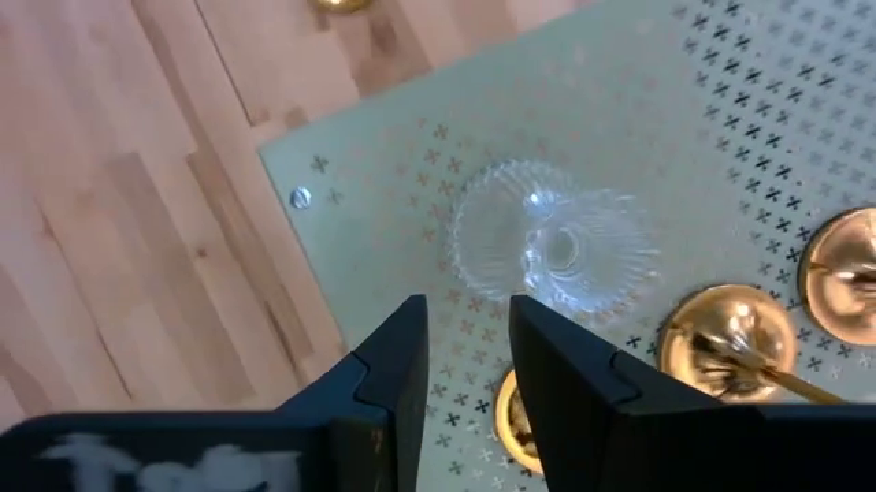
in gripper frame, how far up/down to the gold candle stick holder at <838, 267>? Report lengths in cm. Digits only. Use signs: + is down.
2.9
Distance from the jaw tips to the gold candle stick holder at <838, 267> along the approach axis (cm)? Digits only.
9.8
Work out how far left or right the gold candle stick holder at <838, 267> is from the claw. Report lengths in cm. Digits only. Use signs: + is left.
-18.1
